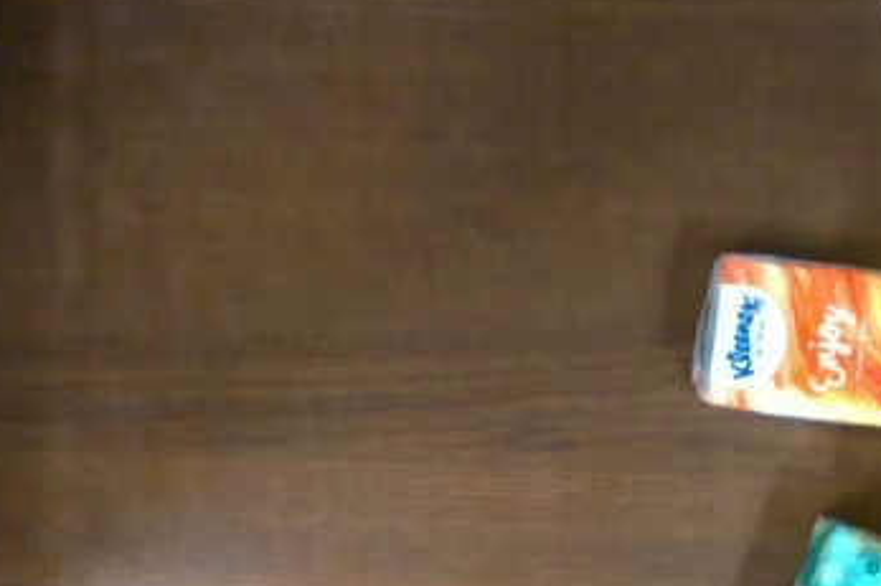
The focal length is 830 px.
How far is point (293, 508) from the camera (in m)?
0.317
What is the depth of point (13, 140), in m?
0.321
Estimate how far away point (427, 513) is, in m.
0.316
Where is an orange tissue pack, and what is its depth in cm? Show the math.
Location: (808, 325)
Opposite edges: (800, 418), (820, 265)
Span in the image = sqrt((820 - 800)**2 + (418 - 265)**2) = 154 px
Real span ~ 5.5 cm
Depth = focal length * real span / span in the image = 830 * 5.5 / 154 = 29.6 cm
